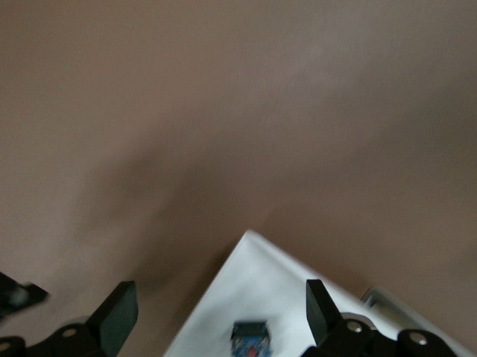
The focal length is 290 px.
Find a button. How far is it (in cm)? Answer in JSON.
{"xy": [250, 338], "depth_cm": 31.4}
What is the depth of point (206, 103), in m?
0.348
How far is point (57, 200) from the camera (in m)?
0.352
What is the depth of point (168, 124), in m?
0.349
